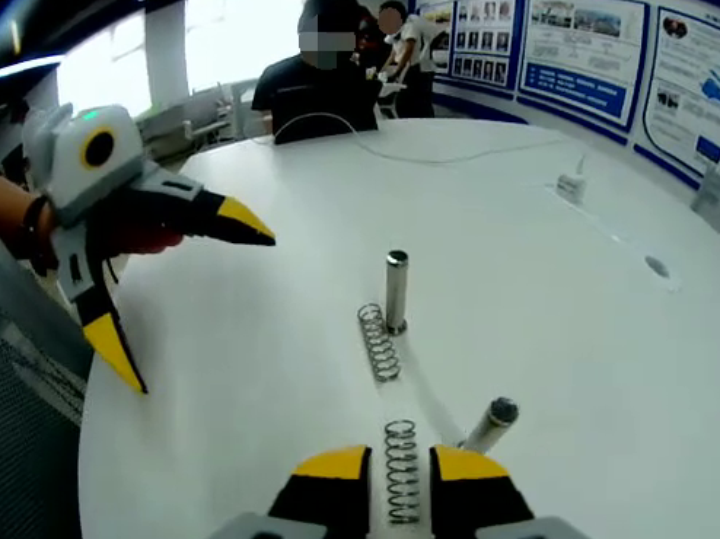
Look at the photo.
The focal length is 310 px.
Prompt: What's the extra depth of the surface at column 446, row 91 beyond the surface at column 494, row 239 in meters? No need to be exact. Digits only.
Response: 3.08

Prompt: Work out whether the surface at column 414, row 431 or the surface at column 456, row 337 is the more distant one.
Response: surface at column 456, row 337

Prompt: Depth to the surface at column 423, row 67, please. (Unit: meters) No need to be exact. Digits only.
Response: 2.03

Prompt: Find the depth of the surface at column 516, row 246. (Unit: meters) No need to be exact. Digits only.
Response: 0.27

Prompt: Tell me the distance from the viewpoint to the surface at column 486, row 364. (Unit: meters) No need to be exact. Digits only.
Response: 0.17

